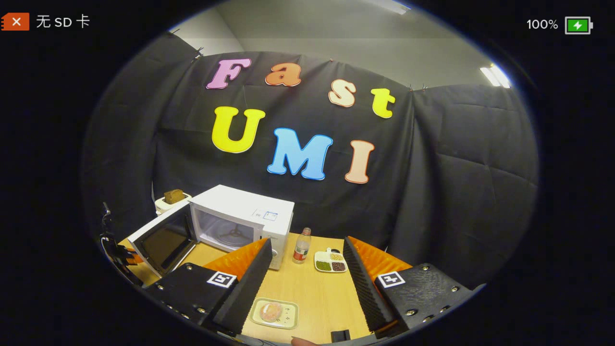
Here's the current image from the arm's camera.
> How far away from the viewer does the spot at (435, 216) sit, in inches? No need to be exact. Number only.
25
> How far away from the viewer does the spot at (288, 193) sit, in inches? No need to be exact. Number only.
36
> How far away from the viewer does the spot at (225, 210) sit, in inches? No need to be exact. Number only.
20
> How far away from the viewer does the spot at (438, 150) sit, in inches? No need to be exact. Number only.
27
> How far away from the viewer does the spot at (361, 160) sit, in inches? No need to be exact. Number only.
36
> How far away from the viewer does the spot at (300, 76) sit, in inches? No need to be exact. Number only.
32
